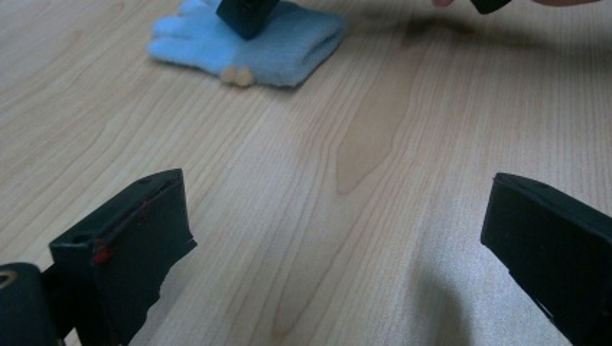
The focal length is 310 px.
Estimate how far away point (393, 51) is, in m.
0.185
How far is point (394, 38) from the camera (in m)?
0.193
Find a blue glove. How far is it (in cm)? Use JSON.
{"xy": [274, 59], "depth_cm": 16.1}
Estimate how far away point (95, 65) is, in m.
0.199
